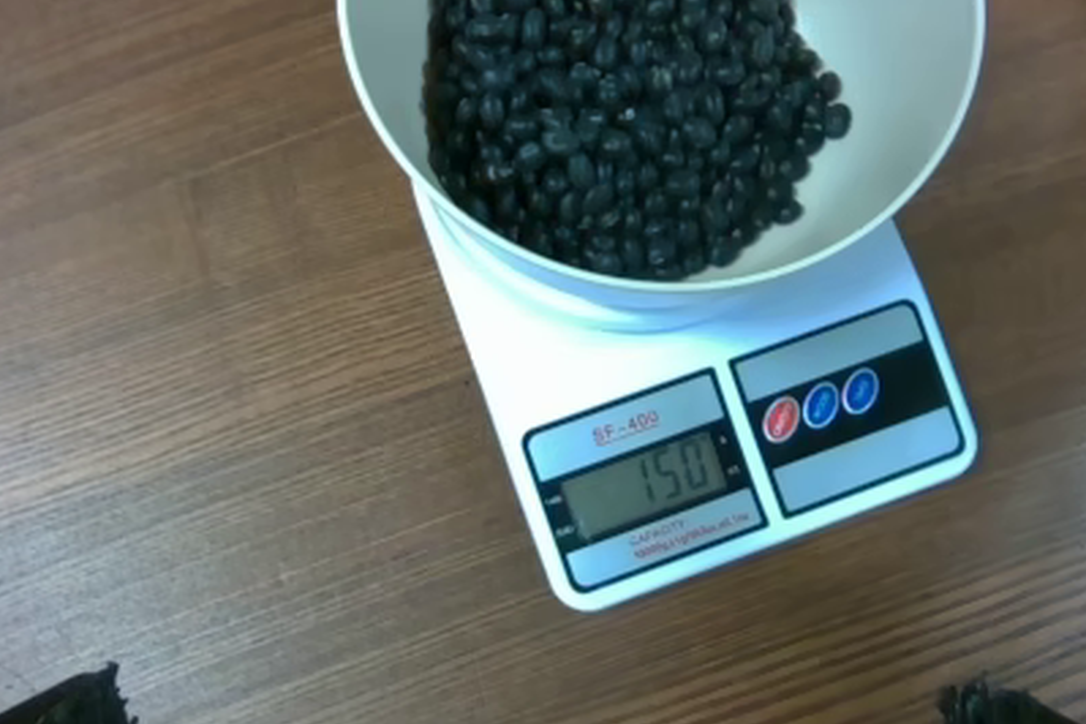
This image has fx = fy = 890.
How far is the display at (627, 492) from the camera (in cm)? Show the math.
Actual span ≈ 5.1 cm
Opposite edges: (573, 513), (718, 458)
Span in pixels = √((718 - 573)² + (513 - 458)²) = 155 px
Distance = focal length · actual span / span in pixels = 890 · 5.1 / 155 = 29.3 cm
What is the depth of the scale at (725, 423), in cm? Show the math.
Actual span ≈ 15.1 cm
Opposite edges: (490, 409), (912, 264)
Span in pixels = √((912 - 490)² + (409 - 264)²) = 446 px
Distance = focal length · actual span / span in pixels = 890 · 15.1 / 446 = 30.1 cm
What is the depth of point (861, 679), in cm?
29.8
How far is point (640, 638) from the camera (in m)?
0.299
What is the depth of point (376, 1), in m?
0.240
